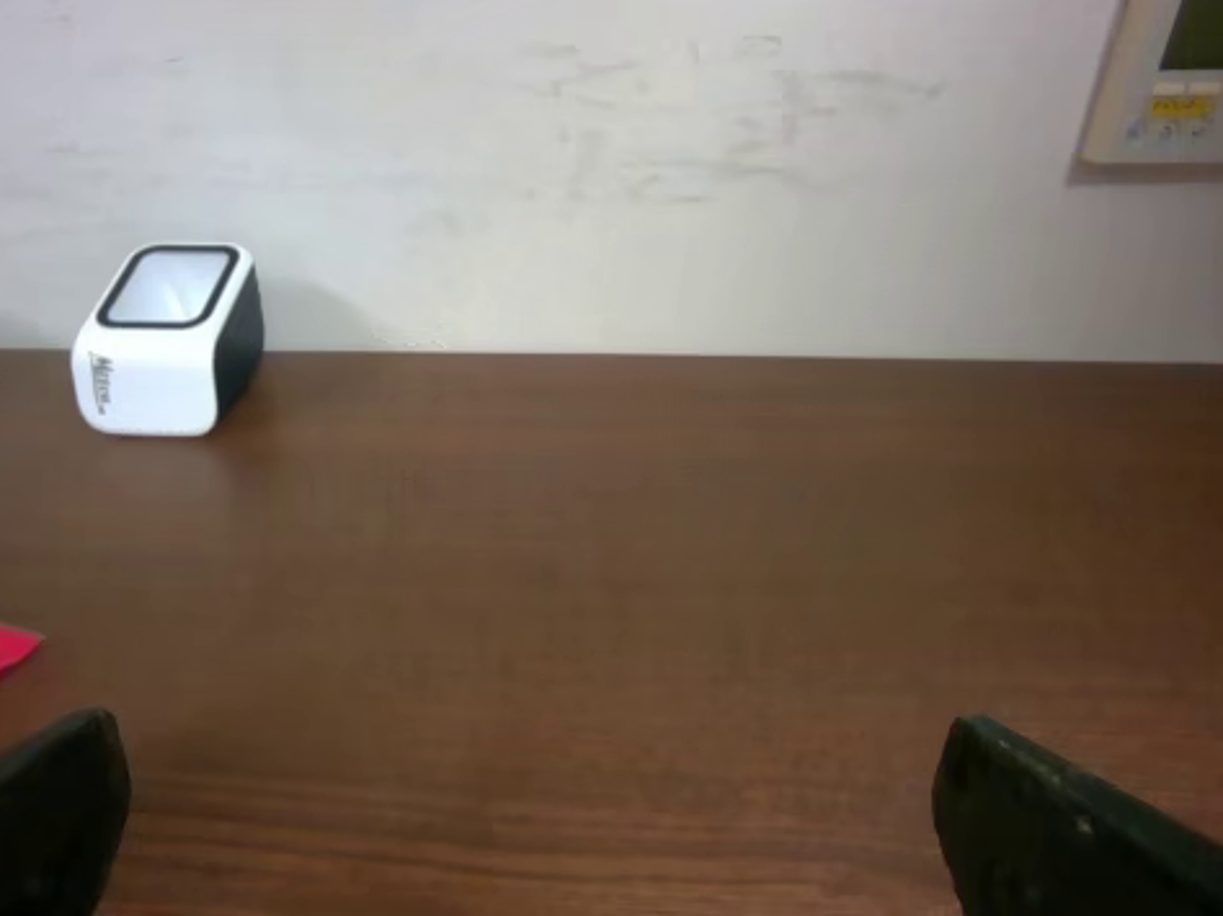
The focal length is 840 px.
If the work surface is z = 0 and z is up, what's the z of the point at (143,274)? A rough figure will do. 8 cm
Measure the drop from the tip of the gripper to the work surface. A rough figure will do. 17 cm
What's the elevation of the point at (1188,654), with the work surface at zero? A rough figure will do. 0 cm
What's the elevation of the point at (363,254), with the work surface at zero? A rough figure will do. 7 cm
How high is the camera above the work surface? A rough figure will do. 25 cm
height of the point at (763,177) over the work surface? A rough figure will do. 13 cm
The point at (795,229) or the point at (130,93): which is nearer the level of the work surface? the point at (795,229)
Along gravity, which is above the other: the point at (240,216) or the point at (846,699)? the point at (240,216)
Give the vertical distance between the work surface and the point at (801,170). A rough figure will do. 13 cm
